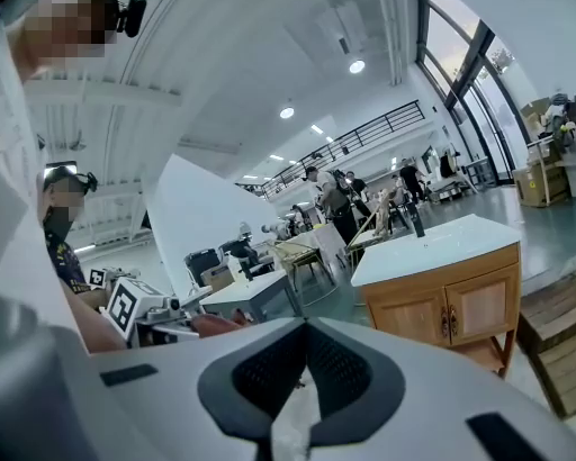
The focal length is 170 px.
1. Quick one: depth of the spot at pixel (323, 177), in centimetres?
Close to 220.5 cm.
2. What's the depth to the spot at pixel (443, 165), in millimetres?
Maybe 3460 mm.
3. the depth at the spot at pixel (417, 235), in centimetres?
Approximately 68.0 cm.
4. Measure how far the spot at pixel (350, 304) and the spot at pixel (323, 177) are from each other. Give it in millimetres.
Roughly 1629 mm.
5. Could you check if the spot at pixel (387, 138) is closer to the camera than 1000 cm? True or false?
True
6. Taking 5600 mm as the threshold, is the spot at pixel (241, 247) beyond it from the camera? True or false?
False
